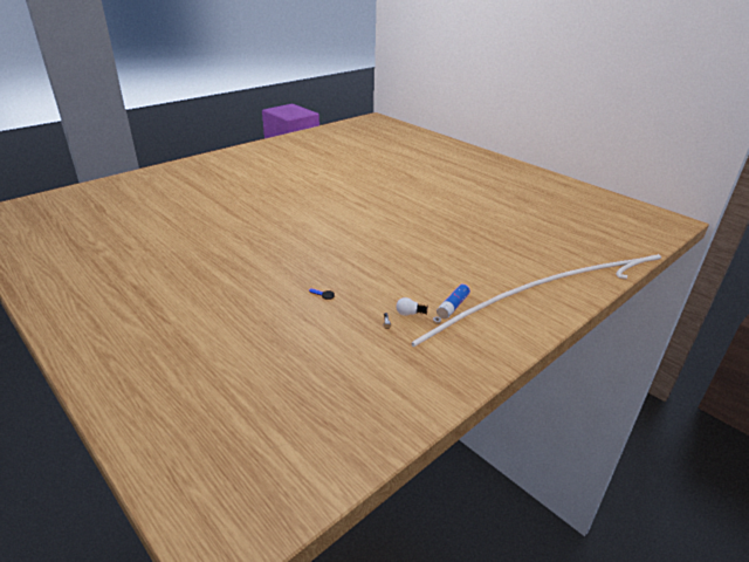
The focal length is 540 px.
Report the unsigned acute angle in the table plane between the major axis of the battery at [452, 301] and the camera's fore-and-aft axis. approximately 32 degrees
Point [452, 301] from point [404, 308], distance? approximately 6.5 centimetres
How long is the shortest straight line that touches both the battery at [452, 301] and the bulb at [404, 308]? approximately 1.1 centimetres
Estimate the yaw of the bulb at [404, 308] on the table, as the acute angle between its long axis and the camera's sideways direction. approximately 12 degrees
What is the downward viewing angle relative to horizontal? approximately 33 degrees
